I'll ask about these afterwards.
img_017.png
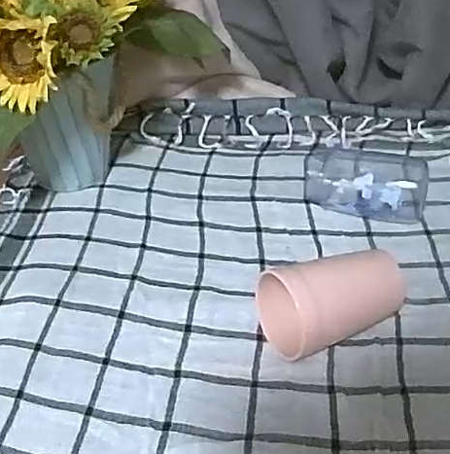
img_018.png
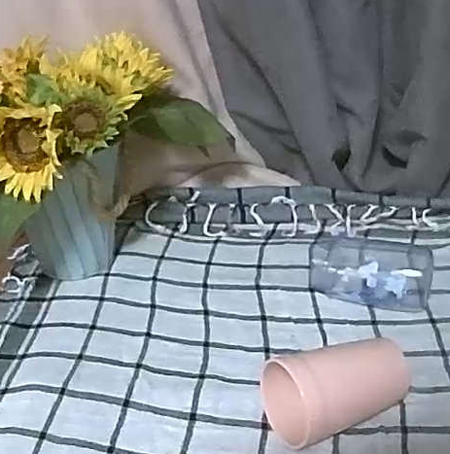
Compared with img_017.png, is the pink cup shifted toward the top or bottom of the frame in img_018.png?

Bottom

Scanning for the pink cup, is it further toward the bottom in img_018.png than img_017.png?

Yes

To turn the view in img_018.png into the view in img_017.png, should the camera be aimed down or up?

Down

